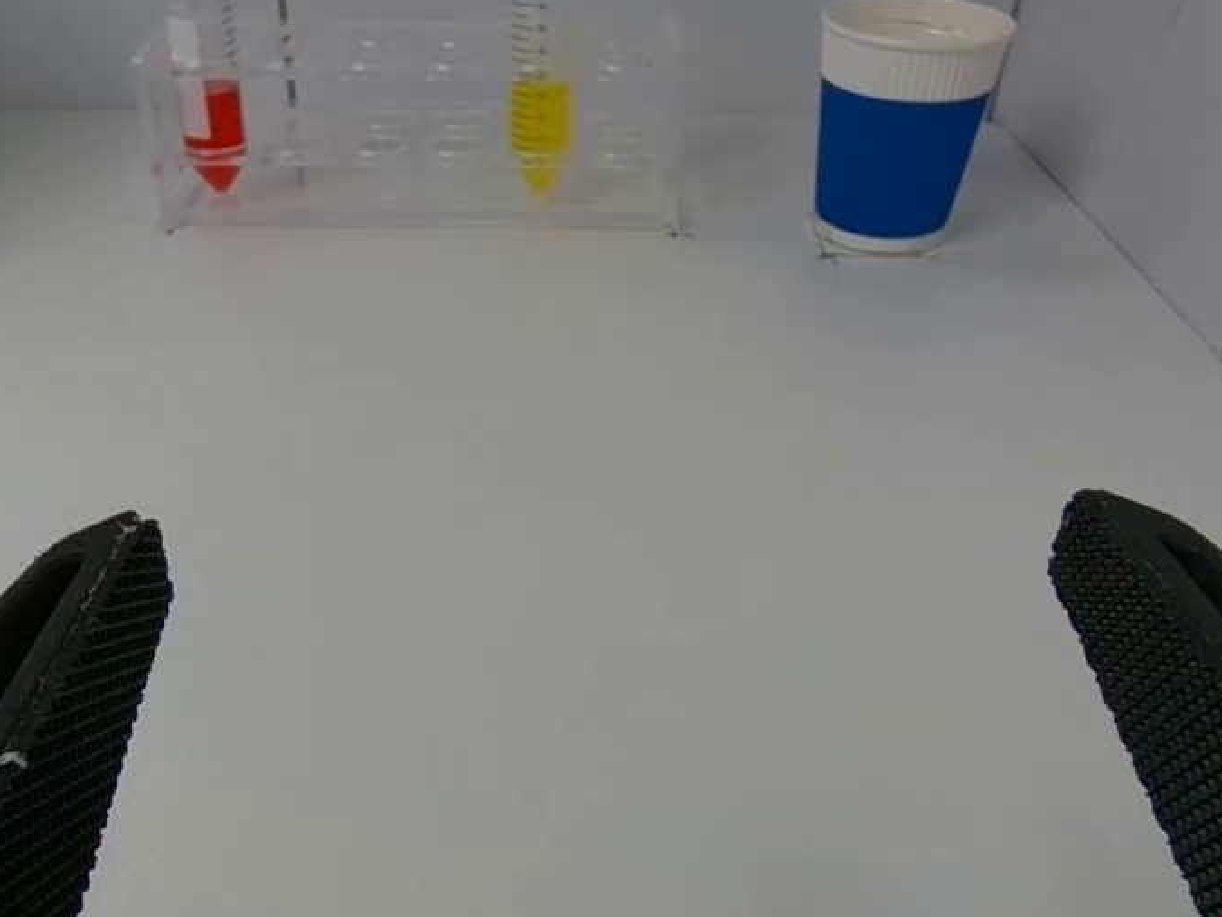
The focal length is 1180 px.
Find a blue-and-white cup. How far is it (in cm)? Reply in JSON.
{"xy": [917, 46], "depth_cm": 45.5}
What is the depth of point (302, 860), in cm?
26.3
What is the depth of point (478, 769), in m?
0.284
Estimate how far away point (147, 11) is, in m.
0.644
